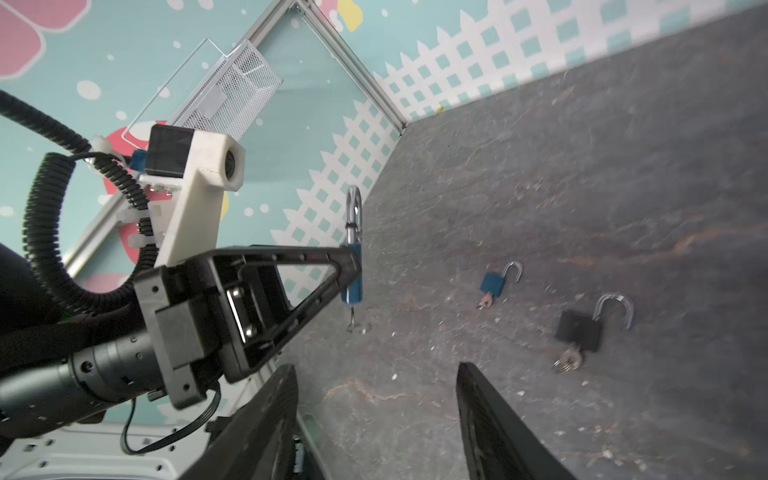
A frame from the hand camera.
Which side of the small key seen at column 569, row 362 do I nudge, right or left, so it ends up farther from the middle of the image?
left
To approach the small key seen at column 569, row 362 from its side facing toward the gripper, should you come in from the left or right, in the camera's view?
left
